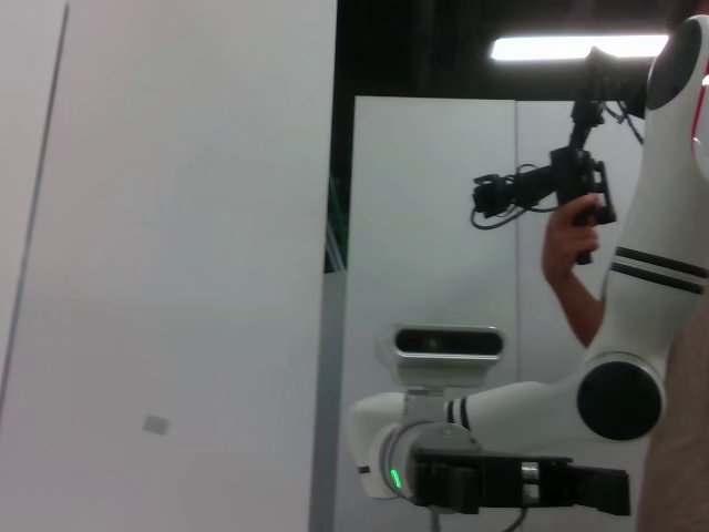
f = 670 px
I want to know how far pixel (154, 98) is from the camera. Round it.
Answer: Approximately 33 in.
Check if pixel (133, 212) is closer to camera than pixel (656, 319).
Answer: No.
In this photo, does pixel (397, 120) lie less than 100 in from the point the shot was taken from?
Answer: Yes.
